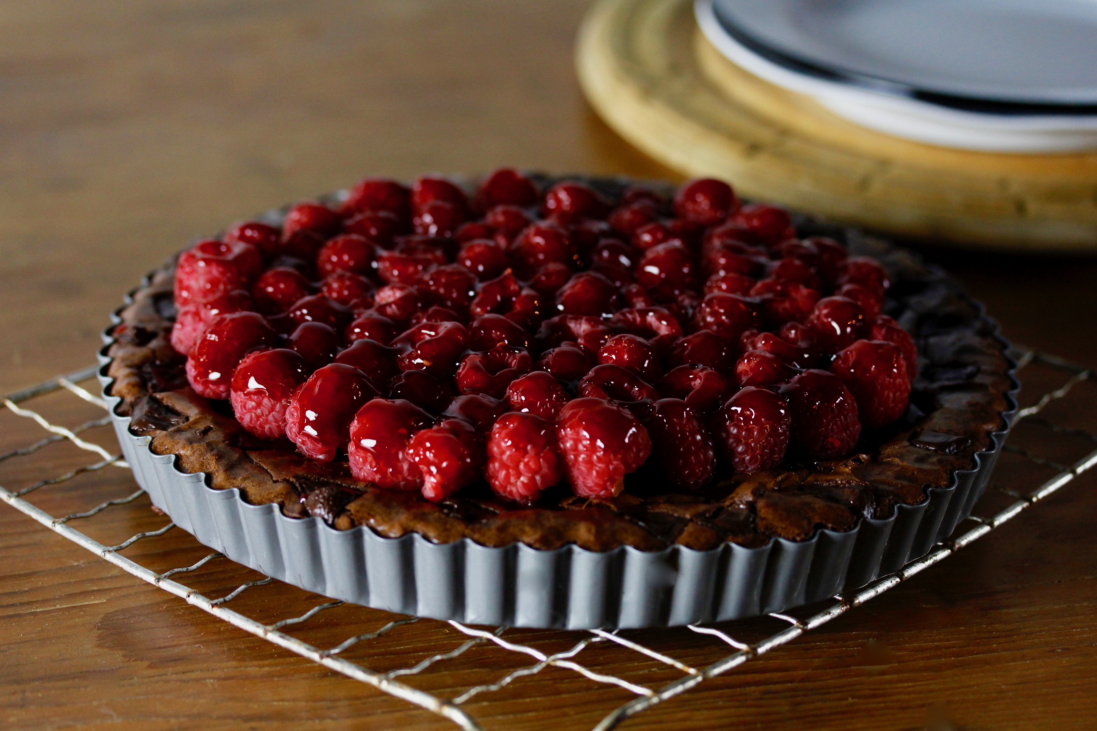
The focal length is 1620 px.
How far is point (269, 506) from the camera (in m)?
0.405
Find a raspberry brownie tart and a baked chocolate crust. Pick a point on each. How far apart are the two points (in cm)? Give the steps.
Raspberry brownie tart: pixel (555, 400), depth ≈ 41.9 cm
Baked chocolate crust: pixel (646, 509), depth ≈ 40.6 cm
Gap across the image ≈ 3.5 cm
Depth gap = 41.9 - 40.6 = 1.3 cm
Total distance = √(gap across the image² + depth gap²) = √(3.5² + 1.3²) = 3.7 cm
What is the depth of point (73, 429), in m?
0.493
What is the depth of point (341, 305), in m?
0.474
